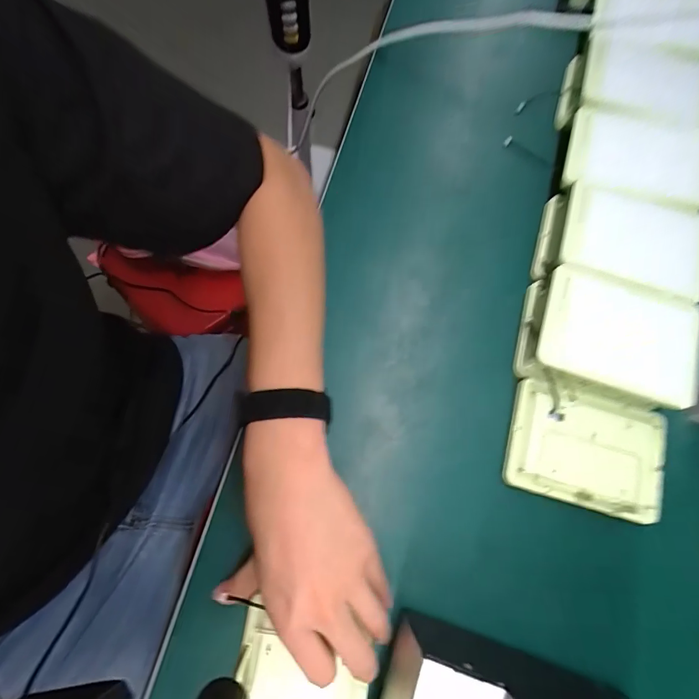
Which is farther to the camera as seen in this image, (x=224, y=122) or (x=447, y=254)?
(x=447, y=254)

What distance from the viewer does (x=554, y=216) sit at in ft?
1.349

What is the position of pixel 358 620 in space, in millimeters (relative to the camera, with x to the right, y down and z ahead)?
(6, 183, 262)

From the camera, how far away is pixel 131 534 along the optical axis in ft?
1.460

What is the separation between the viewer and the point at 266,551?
25.4cm

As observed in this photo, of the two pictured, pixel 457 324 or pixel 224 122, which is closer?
pixel 224 122

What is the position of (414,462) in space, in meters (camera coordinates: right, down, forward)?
(0.059, 0.103, 0.353)

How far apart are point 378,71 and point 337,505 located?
1.672ft

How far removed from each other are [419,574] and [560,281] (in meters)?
0.292

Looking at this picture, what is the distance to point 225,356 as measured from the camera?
1.924ft

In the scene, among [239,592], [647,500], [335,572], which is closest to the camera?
[335,572]

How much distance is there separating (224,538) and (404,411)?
0.609 ft

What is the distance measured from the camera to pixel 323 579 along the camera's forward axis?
0.838 feet

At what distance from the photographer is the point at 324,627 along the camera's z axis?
25.4 centimetres

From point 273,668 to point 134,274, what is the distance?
24.69 inches

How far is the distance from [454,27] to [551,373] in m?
0.379

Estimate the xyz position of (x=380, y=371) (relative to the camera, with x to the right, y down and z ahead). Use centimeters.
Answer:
(3.0, 2.1, 37.1)

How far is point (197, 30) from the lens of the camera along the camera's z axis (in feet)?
2.081

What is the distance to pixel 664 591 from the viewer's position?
332mm

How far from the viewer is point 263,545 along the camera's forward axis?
0.255 meters

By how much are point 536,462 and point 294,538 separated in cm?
22.2

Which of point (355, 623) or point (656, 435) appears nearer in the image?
point (355, 623)

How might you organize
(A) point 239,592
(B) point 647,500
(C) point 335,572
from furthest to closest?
(B) point 647,500, (A) point 239,592, (C) point 335,572
